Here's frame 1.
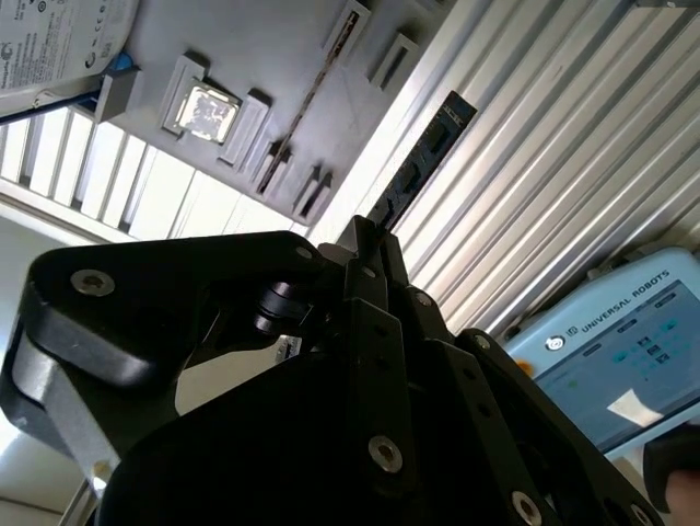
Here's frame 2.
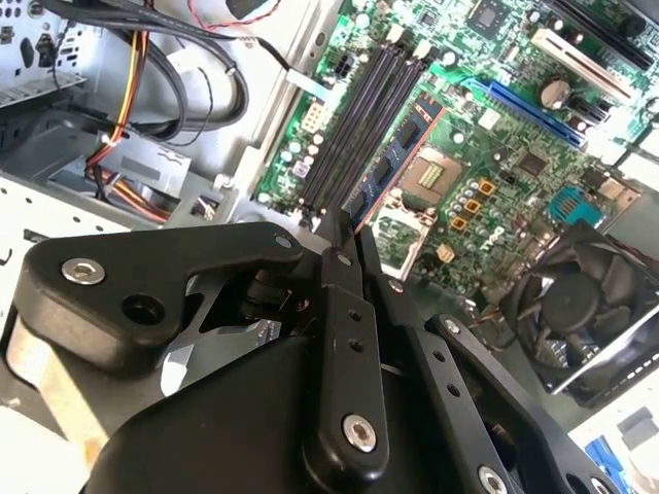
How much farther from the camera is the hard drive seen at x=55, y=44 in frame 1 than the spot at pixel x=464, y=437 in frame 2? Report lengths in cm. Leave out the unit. 14.1
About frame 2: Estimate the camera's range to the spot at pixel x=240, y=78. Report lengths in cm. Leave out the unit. 29.2
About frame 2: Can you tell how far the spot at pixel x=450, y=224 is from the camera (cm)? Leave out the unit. 35.2
